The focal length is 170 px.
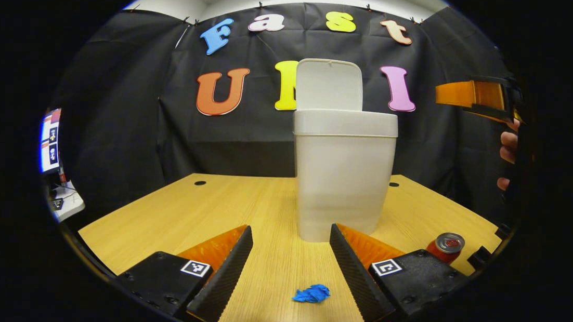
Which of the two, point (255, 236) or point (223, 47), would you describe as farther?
point (223, 47)

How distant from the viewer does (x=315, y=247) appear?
11.29 inches

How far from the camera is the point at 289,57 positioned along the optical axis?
0.691 metres

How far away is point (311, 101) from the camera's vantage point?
41.6cm

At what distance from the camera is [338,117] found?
226 millimetres

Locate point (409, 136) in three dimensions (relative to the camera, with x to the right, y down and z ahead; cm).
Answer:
(60.4, -13.7, 64.7)

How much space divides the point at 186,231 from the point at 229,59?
91.8cm

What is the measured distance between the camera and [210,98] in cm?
74.2

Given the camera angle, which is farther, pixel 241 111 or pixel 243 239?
pixel 241 111

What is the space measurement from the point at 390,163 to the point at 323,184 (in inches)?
5.14

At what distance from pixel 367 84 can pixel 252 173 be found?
75.3 centimetres

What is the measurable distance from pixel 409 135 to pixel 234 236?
0.861 meters

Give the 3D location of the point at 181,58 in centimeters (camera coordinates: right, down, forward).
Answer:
(-66.2, -71.5, 67.8)

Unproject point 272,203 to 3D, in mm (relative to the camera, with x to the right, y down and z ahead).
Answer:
(-42, 146, 487)

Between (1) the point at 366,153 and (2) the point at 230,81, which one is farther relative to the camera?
(2) the point at 230,81

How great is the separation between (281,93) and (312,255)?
723mm

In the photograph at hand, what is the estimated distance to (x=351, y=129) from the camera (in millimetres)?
230

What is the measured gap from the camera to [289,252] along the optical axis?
27.7 centimetres

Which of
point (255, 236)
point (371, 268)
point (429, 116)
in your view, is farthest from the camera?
point (429, 116)

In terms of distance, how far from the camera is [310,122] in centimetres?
23.3

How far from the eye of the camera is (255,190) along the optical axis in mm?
583

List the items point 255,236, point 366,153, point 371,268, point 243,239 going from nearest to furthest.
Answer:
point 371,268 < point 243,239 < point 366,153 < point 255,236

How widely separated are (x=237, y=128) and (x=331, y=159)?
59.9cm
